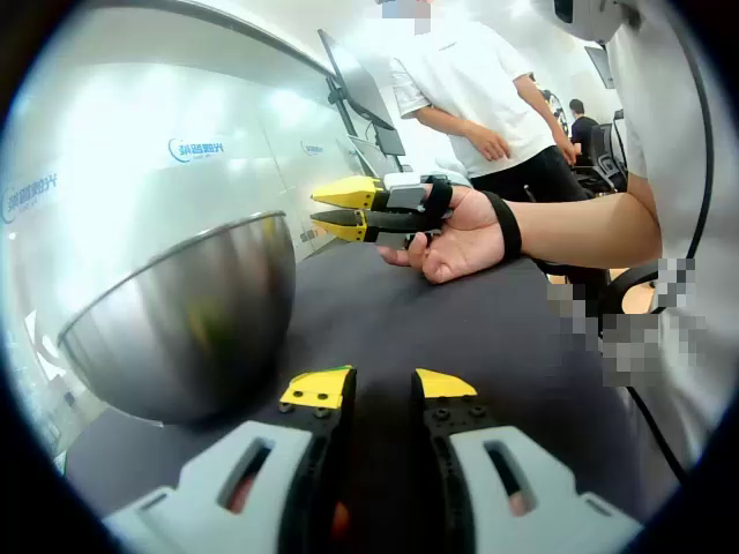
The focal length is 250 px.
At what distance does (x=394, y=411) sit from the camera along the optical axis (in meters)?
0.12

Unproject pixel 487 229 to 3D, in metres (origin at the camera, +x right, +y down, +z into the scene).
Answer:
(0.113, -0.043, 0.226)

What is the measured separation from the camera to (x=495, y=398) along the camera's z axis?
0.329 feet

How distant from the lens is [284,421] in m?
0.07

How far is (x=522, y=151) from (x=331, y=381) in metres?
0.80

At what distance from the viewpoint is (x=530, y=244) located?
0.705ft

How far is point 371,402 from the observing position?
13.0cm

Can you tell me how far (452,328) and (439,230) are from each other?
11.2 cm

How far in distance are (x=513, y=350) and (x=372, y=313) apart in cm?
14.6

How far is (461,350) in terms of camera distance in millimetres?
147

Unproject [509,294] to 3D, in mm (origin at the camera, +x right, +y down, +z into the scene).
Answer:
(112, 20, 182)

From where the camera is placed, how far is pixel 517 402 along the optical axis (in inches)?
3.62

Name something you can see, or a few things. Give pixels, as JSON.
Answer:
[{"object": "glass wall", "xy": [139, 104]}, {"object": "bowl", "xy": [185, 317]}]

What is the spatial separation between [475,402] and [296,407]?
6.7 centimetres

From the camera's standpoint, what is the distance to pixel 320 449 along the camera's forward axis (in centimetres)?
6.0

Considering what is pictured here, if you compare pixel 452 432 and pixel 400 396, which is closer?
pixel 452 432

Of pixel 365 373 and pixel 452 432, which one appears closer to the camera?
pixel 452 432

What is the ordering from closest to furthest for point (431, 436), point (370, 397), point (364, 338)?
point (431, 436)
point (370, 397)
point (364, 338)
